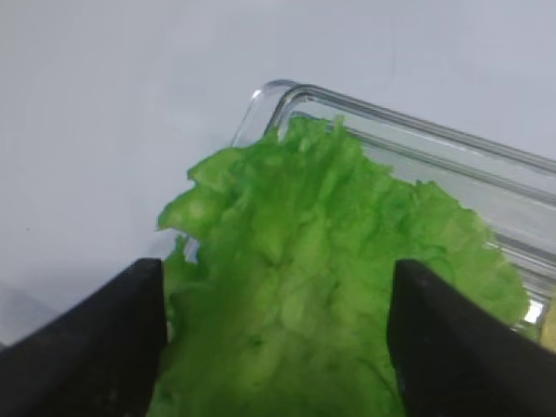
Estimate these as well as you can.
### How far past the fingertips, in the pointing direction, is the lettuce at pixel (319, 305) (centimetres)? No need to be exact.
About 4 cm, forward only.

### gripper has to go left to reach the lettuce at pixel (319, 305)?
No

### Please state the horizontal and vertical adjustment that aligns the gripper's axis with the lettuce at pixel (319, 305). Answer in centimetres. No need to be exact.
Go 1 cm right and 3 cm down.

